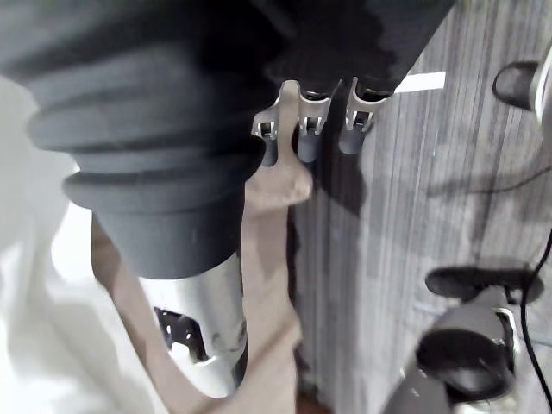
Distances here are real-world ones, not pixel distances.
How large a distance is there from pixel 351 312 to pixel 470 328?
46.2cm

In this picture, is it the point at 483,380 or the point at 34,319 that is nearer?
the point at 34,319

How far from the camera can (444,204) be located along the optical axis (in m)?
0.553

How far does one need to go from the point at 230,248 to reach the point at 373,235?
639 millimetres

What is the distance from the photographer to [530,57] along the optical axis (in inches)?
16.79

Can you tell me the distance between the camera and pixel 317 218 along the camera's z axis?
722 millimetres

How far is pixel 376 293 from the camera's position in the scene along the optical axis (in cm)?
68.7

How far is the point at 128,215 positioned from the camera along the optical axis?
0.197 ft

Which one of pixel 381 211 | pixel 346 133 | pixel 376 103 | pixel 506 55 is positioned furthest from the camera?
pixel 381 211

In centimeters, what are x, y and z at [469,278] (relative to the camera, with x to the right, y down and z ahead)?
(42.3, 13.1, 55.0)

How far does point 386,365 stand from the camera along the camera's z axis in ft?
2.373

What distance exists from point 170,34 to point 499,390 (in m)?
0.393

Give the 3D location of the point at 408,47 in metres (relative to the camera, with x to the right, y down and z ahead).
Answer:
(0.040, -0.049, 0.075)

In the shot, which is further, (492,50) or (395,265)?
(395,265)

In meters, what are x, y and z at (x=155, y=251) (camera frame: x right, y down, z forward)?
(-0.028, 0.009, 0.064)

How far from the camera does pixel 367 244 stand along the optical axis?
665 millimetres

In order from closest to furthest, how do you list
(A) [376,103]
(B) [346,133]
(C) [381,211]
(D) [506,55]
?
1. (A) [376,103]
2. (B) [346,133]
3. (D) [506,55]
4. (C) [381,211]

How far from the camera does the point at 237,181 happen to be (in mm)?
65

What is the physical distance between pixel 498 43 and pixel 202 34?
2.084 ft

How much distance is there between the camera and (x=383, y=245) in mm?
644

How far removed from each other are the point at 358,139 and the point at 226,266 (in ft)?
0.470

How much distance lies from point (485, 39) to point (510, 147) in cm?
19.8
